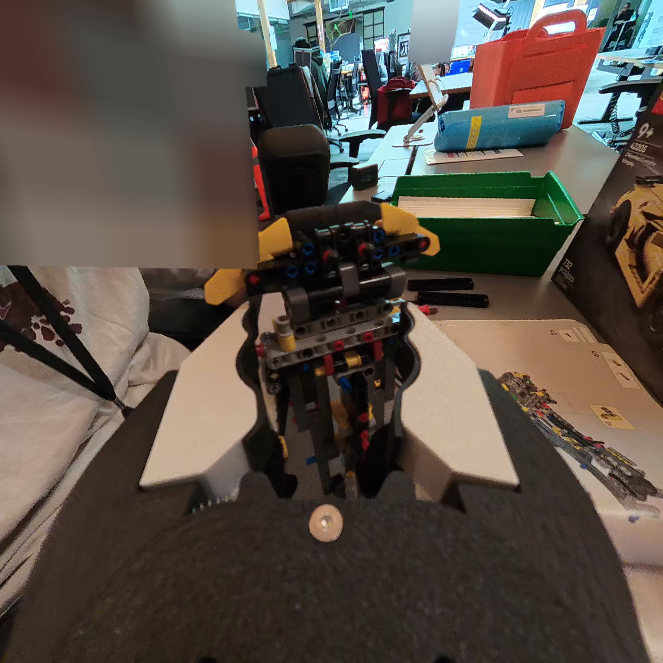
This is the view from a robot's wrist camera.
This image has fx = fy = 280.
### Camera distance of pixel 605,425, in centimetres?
26.5 cm

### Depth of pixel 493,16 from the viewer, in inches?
101.3 in

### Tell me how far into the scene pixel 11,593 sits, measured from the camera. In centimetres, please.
24.3 cm

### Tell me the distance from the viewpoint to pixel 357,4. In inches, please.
188.9 in

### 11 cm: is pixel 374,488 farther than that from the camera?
yes

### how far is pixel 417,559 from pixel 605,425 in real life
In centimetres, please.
33.5 cm

